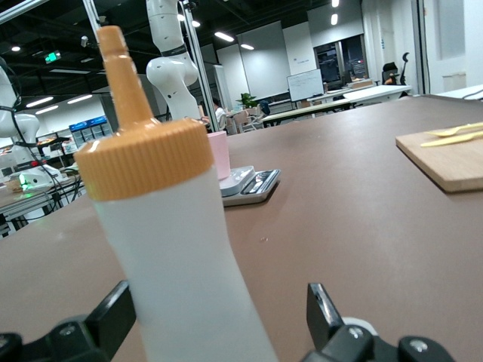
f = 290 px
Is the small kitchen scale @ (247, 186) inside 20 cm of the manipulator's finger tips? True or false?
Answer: False
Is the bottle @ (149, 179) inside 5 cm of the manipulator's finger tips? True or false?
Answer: False
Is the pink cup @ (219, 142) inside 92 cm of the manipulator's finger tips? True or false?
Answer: True
